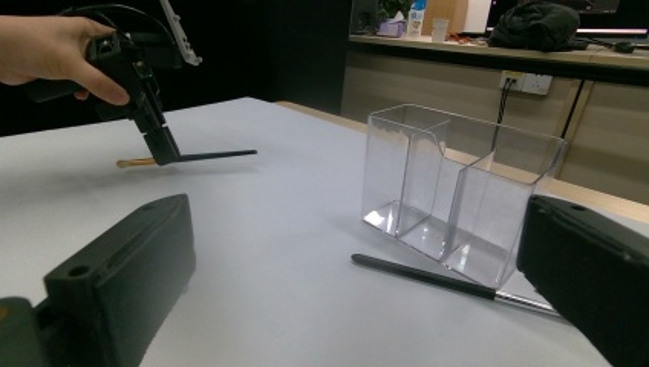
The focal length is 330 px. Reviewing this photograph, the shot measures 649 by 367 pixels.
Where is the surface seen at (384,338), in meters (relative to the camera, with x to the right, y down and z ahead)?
(0.036, 0.093, 0.197)

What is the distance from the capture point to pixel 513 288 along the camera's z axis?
0.773ft

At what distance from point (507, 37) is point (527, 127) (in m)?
0.367

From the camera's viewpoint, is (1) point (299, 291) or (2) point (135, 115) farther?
(2) point (135, 115)

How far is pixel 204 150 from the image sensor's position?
0.456 m

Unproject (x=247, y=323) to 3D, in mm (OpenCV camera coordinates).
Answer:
(-47, 87, 204)

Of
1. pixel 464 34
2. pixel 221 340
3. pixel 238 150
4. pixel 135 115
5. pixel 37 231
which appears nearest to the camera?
pixel 221 340

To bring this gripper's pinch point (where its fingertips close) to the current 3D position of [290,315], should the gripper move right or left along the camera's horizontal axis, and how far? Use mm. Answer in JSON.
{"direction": "left", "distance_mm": 30}

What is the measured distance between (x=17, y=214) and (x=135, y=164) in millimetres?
115

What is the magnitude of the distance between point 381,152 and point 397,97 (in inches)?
60.59

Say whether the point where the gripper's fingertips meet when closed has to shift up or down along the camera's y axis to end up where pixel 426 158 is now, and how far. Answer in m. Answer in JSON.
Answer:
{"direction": "up", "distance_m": 0.024}

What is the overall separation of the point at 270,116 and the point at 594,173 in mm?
1309

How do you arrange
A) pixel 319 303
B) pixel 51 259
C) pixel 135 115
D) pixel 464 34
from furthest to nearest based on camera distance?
pixel 464 34
pixel 135 115
pixel 51 259
pixel 319 303

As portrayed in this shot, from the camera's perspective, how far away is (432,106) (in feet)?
5.230

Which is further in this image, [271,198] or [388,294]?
[271,198]

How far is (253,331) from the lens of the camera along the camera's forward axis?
0.199 metres

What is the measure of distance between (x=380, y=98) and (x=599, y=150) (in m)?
0.966

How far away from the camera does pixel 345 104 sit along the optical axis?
1948 millimetres

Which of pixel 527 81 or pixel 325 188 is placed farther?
pixel 527 81

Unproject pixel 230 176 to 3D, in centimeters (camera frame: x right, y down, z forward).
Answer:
(-10.9, -0.7, 38.9)

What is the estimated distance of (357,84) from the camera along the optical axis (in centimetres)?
184.8

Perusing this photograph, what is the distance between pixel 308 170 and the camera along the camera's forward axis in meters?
0.409

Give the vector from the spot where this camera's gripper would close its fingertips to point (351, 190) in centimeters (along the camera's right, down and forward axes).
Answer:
(2.1, 0.2, 25.3)

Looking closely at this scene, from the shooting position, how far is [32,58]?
29.1 cm

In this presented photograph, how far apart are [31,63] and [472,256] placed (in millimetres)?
400

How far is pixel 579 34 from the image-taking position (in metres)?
1.409

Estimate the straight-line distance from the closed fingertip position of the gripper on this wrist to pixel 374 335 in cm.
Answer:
12.3
